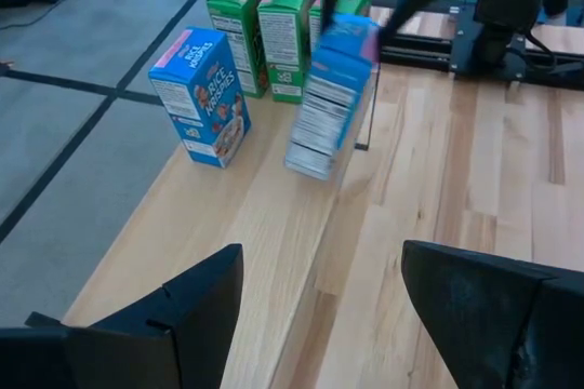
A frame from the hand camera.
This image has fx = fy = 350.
Which is the shorter reach from the fingertips, the blue cereal box near (193, 75) or the green cereal box near (240, 16)?
Answer: the blue cereal box
